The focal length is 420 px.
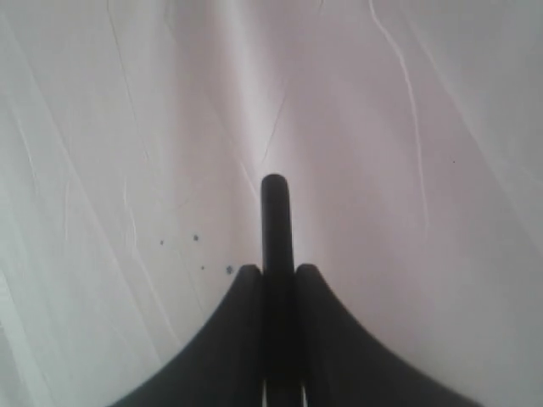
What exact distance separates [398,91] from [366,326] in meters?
0.248

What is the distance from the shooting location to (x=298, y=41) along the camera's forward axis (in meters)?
0.465

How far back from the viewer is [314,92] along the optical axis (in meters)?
0.462

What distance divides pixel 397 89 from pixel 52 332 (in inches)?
26.80

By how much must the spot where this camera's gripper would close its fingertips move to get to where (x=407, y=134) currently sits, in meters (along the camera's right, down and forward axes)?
(0.135, -0.085, 0.297)

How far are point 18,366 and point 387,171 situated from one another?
0.766 m

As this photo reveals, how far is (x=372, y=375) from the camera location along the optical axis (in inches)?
2.60

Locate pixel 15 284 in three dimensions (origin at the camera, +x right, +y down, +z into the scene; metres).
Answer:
(-0.459, 0.178, 0.761)

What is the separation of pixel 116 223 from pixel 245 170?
24.3cm

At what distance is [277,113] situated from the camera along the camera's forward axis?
0.487 metres

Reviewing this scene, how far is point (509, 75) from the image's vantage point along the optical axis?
372 mm

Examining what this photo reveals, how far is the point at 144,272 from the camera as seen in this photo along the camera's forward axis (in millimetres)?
613

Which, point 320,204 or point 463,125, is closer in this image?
point 463,125

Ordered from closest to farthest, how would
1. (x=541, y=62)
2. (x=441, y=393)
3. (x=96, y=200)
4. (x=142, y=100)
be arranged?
(x=441, y=393) → (x=541, y=62) → (x=142, y=100) → (x=96, y=200)

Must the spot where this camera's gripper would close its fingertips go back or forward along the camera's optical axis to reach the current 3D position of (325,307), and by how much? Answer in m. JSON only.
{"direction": "back", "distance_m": 0.029}

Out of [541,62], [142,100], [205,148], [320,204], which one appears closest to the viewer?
[541,62]

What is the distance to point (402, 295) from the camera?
1.417ft

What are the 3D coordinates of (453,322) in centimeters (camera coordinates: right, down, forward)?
(17.8, 13.3, 41.1)

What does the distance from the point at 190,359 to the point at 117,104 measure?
1.950ft

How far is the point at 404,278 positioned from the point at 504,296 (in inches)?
3.50

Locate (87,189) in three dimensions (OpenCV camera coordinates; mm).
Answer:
(-285, 6, 656)

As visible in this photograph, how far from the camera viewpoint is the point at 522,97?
369 millimetres

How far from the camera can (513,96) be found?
14.64 inches

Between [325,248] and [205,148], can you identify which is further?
[205,148]

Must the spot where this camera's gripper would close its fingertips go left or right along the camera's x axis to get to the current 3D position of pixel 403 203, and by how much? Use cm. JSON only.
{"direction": "right", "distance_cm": 13.3}

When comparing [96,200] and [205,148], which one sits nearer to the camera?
[205,148]

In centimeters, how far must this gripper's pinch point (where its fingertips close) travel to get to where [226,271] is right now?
43.7
